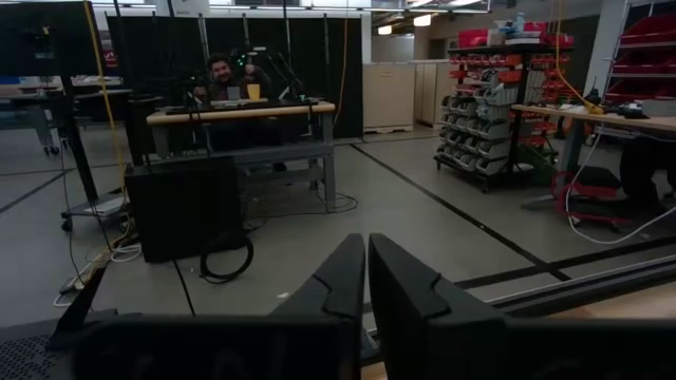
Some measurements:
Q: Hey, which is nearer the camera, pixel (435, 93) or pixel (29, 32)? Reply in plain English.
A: Between pixel (29, 32) and pixel (435, 93), the nearer to the camera turns out to be pixel (29, 32).
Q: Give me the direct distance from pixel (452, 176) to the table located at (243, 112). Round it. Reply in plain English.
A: A straight line from pixel (452, 176) to the table located at (243, 112) would be 2.4 m long.
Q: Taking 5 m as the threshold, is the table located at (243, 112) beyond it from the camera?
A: no
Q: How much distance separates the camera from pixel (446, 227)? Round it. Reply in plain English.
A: From the lens, pixel (446, 227) is about 2.7 m away.
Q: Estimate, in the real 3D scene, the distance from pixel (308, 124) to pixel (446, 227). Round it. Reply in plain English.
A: Pixel (308, 124) and pixel (446, 227) are 1.4 m apart.
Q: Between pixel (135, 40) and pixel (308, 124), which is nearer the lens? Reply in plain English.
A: Of pixel (308, 124) and pixel (135, 40), the one in front from the camera's view is pixel (308, 124).
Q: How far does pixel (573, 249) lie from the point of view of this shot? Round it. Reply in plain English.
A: By my estimate, pixel (573, 249) is 2.3 m from the camera.
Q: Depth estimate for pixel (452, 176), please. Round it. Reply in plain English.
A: Pixel (452, 176) lies at roughly 3.8 m from the camera.
